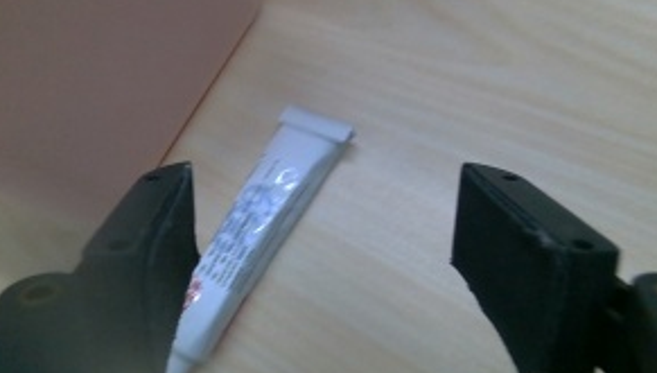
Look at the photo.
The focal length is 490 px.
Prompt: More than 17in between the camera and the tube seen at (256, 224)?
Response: no

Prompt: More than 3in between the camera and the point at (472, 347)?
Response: yes

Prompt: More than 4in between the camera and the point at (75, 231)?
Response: yes

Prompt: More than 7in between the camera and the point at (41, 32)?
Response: no

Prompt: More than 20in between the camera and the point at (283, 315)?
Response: no

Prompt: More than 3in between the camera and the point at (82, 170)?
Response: yes

